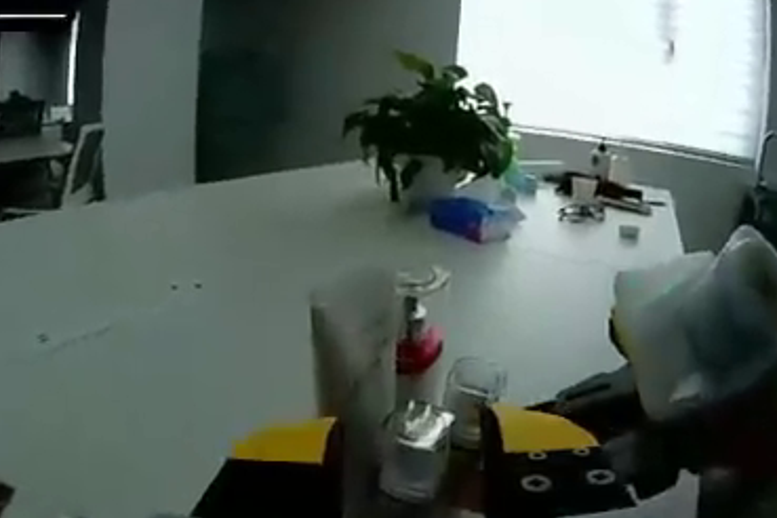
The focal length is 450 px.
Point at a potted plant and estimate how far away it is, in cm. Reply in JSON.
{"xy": [439, 133], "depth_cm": 97.3}
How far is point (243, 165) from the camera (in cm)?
349.3
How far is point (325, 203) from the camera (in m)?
1.04
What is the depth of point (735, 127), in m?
1.84
